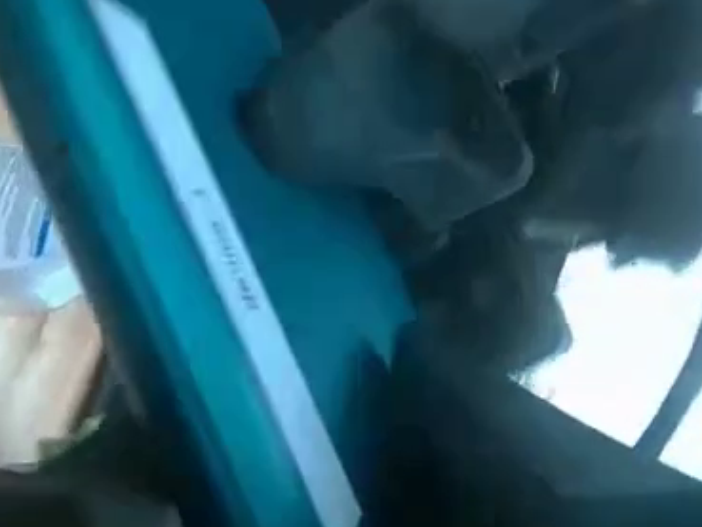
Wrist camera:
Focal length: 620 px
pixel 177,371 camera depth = 65 mm
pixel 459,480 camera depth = 81 mm
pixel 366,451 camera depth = 92 mm
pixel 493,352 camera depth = 196 mm
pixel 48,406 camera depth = 612 mm
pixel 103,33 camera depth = 69 mm
